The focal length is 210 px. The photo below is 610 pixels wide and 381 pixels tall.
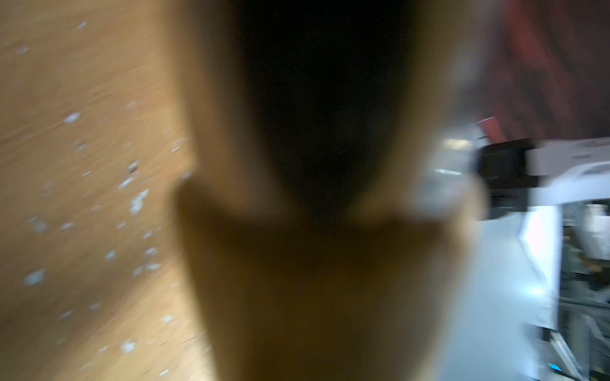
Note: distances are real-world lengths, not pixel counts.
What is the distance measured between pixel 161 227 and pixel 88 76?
13.9cm

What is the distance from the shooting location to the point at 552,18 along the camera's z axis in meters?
0.372

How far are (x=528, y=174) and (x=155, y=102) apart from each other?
1.438ft

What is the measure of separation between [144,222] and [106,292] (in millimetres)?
55

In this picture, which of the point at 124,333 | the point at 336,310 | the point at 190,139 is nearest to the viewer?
the point at 336,310

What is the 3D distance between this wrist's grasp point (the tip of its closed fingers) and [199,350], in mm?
164

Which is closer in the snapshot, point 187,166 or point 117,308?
point 117,308

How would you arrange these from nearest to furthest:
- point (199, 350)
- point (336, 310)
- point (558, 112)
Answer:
point (336, 310)
point (199, 350)
point (558, 112)

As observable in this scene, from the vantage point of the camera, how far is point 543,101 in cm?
44.1

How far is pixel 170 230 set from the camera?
7.82 inches

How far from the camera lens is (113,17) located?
0.668ft

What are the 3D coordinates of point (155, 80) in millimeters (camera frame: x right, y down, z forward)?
(-157, -105, 213)

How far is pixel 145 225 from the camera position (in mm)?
189

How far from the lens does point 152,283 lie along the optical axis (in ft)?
0.607

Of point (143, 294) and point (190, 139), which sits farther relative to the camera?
point (190, 139)

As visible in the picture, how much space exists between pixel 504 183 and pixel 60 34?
49.3cm

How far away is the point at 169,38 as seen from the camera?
0.225m

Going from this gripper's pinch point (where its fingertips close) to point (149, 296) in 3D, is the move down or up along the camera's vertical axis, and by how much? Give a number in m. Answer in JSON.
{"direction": "down", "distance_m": 0.032}

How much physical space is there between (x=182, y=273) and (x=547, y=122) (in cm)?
70.8

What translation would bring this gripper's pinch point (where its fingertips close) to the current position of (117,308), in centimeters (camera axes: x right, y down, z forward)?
(-15.7, 3.6, 7.6)

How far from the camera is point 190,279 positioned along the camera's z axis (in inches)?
7.87

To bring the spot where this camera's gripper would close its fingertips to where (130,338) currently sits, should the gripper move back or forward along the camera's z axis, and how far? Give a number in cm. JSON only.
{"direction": "forward", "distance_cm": 7.7}

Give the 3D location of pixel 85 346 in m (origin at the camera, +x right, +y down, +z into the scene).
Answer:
(-0.169, 0.107, 0.159)

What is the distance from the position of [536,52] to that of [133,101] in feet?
2.135

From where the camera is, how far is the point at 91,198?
175 millimetres

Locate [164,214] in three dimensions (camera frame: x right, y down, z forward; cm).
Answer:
(-13.7, 1.9, 19.8)

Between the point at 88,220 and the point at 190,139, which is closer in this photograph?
the point at 88,220
